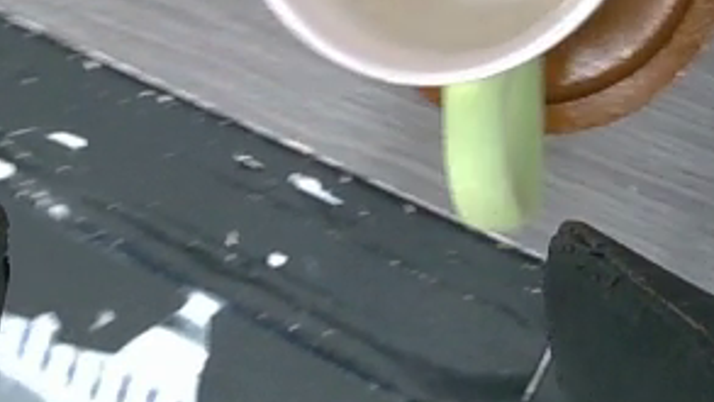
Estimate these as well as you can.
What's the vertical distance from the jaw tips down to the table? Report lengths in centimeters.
The tips are 15.7 cm up.
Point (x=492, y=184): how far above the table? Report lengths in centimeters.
It's 9.7 cm up.
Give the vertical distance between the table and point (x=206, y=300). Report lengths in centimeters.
It's 0.0 cm up.
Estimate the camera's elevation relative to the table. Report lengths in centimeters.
It's 29.4 cm up.
